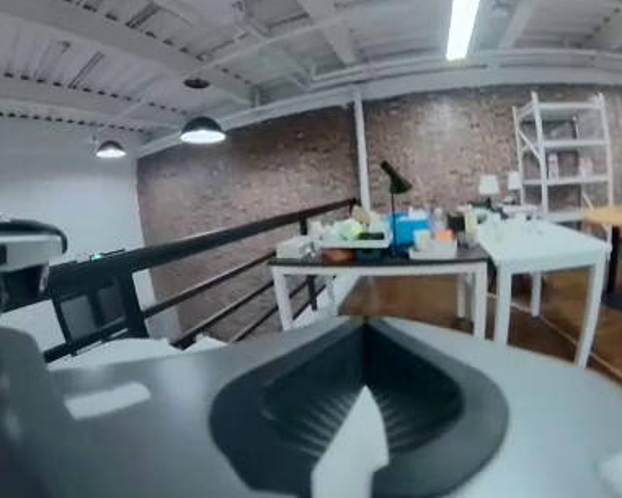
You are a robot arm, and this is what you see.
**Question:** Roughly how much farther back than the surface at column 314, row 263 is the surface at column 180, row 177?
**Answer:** 3.40 m

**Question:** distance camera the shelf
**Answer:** 1.91 m

